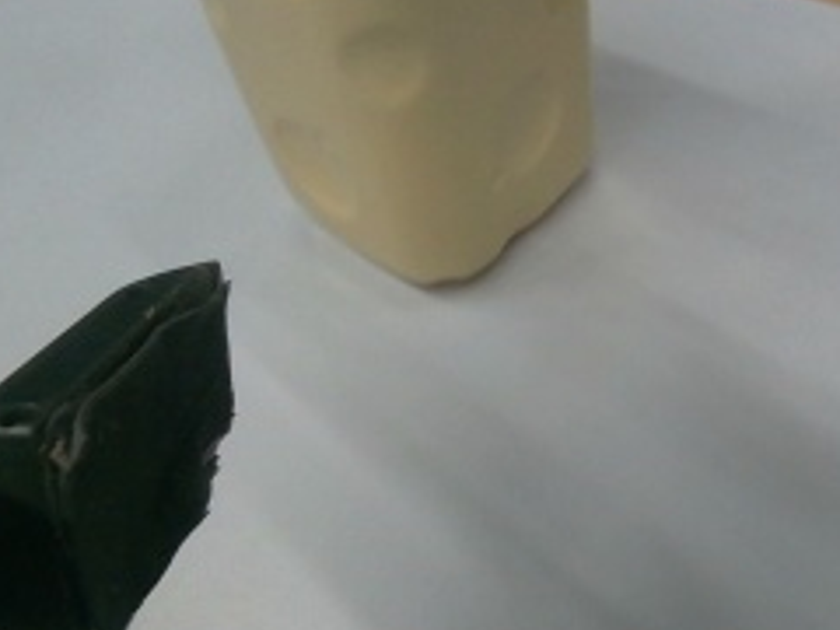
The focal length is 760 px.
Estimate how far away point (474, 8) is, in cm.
16.9
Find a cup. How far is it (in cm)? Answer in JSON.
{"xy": [407, 54], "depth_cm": 16.4}
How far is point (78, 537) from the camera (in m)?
0.06
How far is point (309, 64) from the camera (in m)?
0.17
